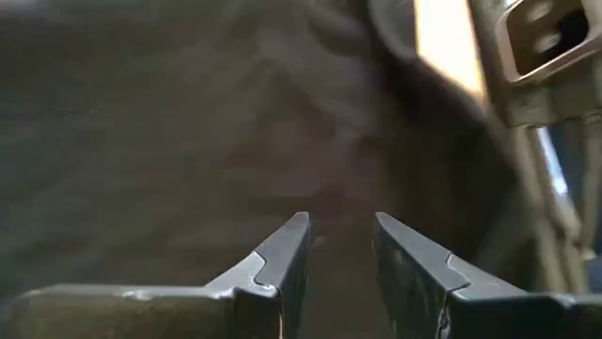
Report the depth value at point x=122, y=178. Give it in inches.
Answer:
~5.3in
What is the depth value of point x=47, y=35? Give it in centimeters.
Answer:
~14.4cm
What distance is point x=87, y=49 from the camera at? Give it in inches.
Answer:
~5.8in
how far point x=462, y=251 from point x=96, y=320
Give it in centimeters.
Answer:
~15.9cm
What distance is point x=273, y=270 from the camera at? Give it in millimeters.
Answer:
~64mm
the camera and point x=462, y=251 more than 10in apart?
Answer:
no
